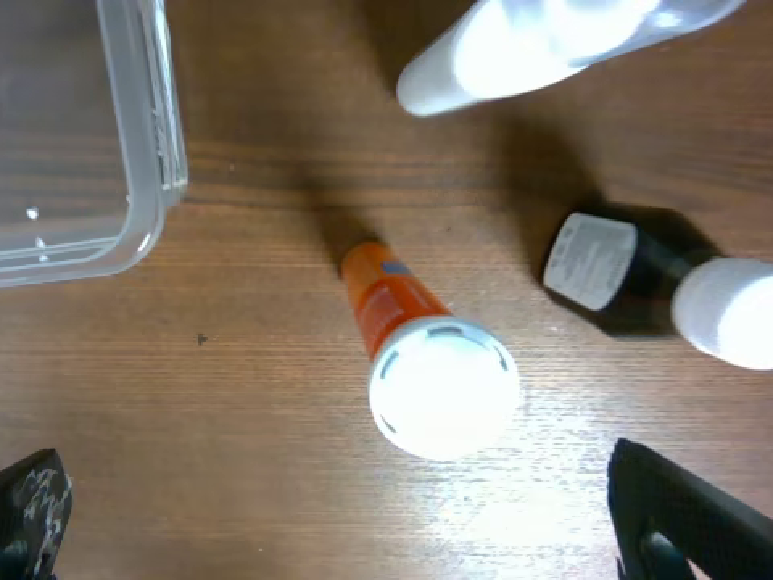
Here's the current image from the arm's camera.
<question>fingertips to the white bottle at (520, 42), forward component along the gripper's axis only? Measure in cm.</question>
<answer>Roughly 7.9 cm ahead of the tips.</answer>
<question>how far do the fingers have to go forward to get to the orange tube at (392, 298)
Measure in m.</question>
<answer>The orange tube at (392, 298) is 0.065 m ahead.</answer>
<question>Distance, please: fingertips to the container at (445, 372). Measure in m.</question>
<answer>Something like 0.039 m.</answer>
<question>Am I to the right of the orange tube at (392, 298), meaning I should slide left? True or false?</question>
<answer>False.</answer>
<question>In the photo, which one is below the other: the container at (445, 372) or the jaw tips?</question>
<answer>In the photo, the jaw tips are below the container at (445, 372).</answer>
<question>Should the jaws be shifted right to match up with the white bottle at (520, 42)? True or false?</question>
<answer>True.</answer>
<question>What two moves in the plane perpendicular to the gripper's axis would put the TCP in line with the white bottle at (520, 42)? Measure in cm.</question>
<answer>It's 5.3 cm to the right and 7.3 cm up.</answer>
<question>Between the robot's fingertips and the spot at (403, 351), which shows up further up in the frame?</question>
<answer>The spot at (403, 351) is further up in the frame.</answer>
